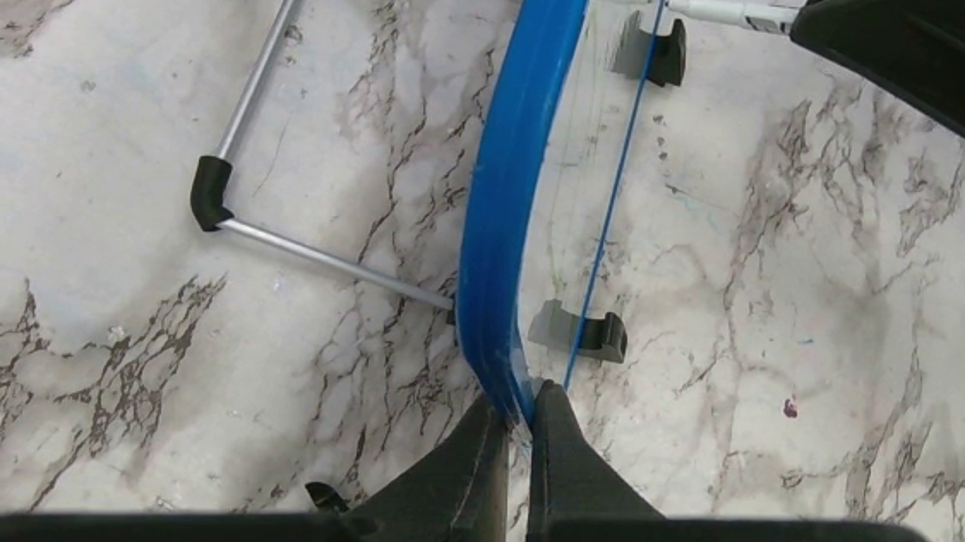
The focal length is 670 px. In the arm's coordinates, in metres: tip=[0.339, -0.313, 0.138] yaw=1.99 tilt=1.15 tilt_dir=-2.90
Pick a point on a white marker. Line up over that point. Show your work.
White marker: at (751, 16)
Where the gripper would land: (423, 433)
Offset right in the picture: about 0.100 m
Offset up in the picture: about 0.150 m
Picture right, in the arm's axes = (cos(yaw), sin(yaw)) = (cos(1.99), sin(1.99)) = (-0.407, 0.913)
Picture up, in the arm's axes = (-sin(yaw), cos(yaw)) = (-0.913, -0.407)
Move = offset right * picture right + offset up * picture up = 0.100 * (-0.407, 0.913) + 0.150 * (-0.913, -0.407) = (-0.178, 0.030) m
Goal = tip + move = (0.339, -0.313) + (-0.178, 0.030) = (0.161, -0.283) m
Length of the move = sqrt((-0.178)^2 + 0.030^2) = 0.181 m
Lined up before the move (within 0.02 m)? 0.181 >= 0.02, so no
